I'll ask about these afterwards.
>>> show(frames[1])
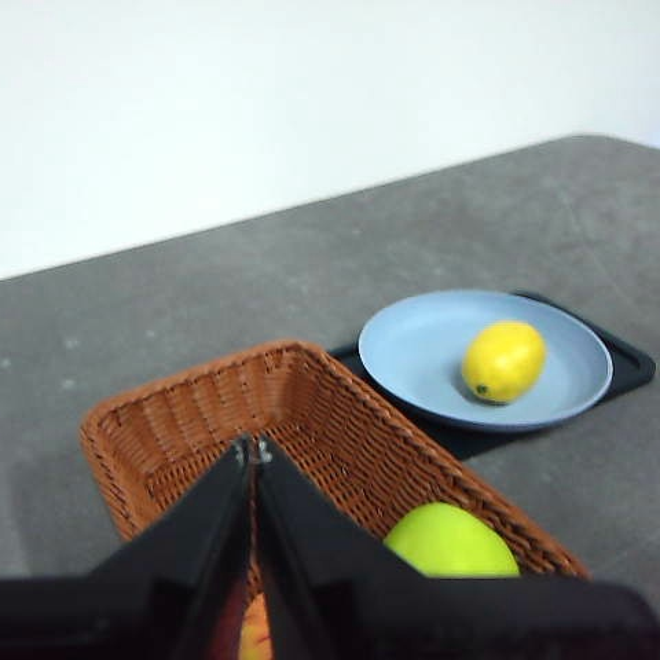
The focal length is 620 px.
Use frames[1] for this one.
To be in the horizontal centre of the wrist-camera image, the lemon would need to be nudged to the left.
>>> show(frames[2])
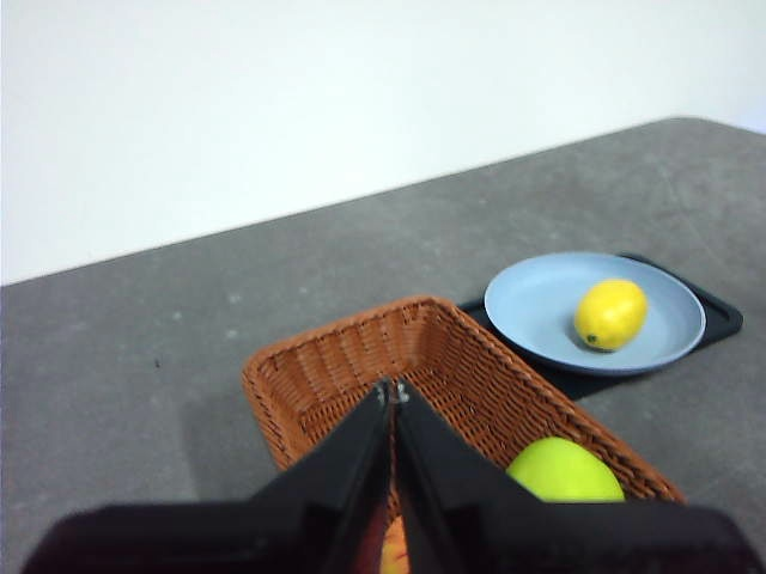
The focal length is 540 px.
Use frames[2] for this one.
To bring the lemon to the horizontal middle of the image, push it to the left.
